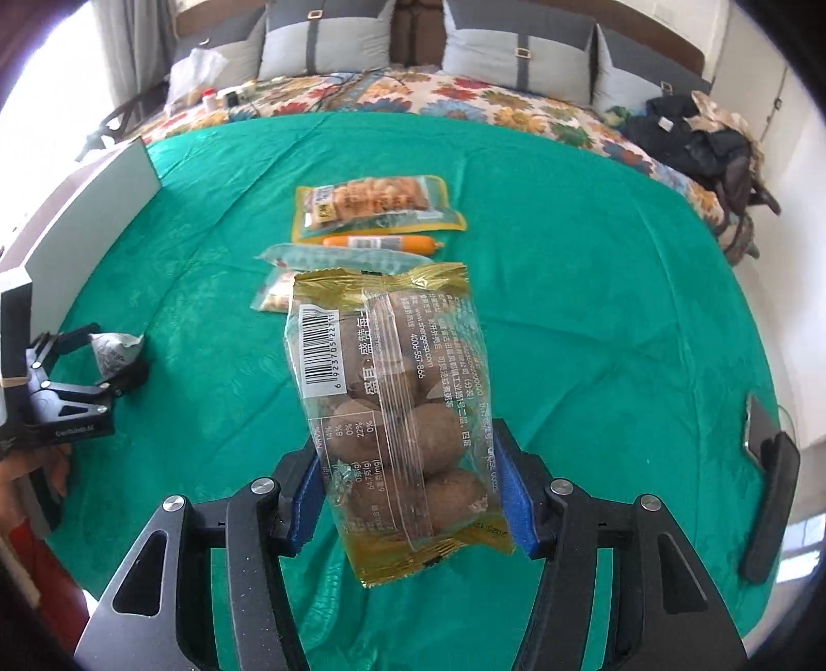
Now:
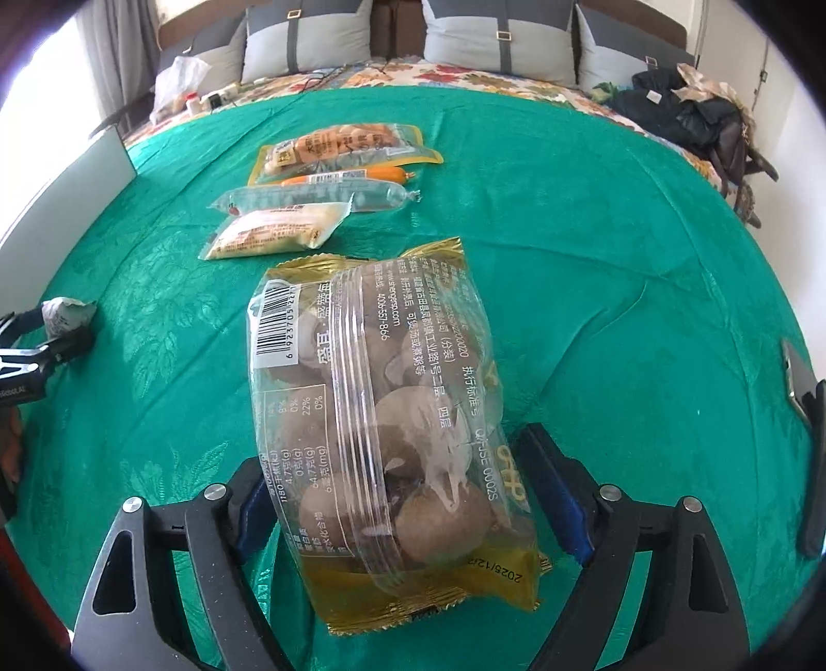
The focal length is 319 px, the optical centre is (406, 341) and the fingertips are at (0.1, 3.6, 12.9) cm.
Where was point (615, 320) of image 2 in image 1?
[591, 389]
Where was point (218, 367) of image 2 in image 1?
[287, 416]
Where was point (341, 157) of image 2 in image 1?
[377, 217]
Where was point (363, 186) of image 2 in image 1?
[400, 257]
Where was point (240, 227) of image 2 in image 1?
[290, 284]
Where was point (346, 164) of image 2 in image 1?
[382, 226]
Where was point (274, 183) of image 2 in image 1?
[318, 242]
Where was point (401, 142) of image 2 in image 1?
[430, 205]
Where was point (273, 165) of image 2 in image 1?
[314, 219]
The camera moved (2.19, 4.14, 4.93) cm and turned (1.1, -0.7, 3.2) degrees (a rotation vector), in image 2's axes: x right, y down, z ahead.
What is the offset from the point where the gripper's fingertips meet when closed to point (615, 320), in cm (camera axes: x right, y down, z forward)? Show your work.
Same point in image 1: (591, 389)
Lens distortion: too large to triangulate
Estimated depth ~ 14.5 cm
Right of the camera ~ 11.2 cm
Down from the camera ~ -1.1 cm
Offset = (right, down, depth) - fingertips = (11.2, -1.1, 14.5) - (0.1, 3.6, 12.9) = (11.1, -4.7, 1.6) cm
Between the fingers? no
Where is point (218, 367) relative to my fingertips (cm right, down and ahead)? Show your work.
Same point in image 1: (287, 416)
Lens distortion: too large to triangulate
Estimated depth ~ 13.5 cm
Right of the camera ~ -9.1 cm
Down from the camera ~ 1.2 cm
Offset = (right, down, depth) - fingertips = (-9.1, 1.2, 13.5) - (0.1, 3.6, 12.9) = (-9.2, -2.4, 0.6) cm
Between the fingers? no
